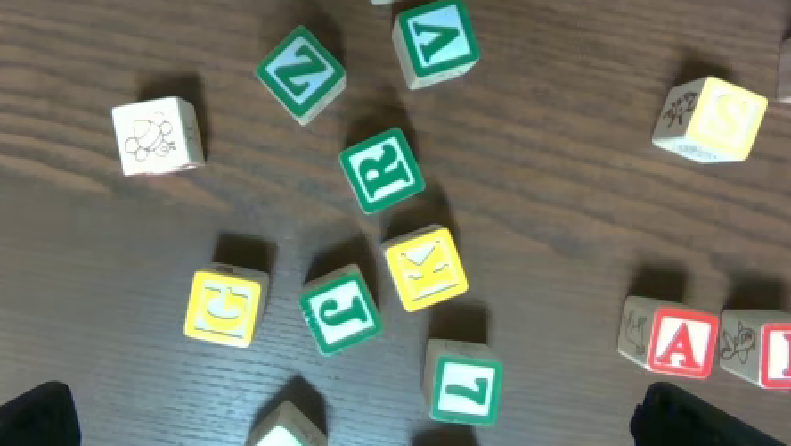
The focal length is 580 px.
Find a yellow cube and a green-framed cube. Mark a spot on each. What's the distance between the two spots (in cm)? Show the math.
Yellow cube: at (421, 254), depth ≈ 25.6 cm
Green-framed cube: at (301, 75), depth ≈ 25.2 cm
Difference across the image ≈ 9.4 cm
Depth difference = 25.6 − 25.2 = 0.4 cm
Total distance = √(difference across the image² + depth difference²) = √(9.4² + 0.4²) = 9.4 cm
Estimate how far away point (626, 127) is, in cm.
28.5
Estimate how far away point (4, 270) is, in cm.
28.5
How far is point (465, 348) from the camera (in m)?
0.273
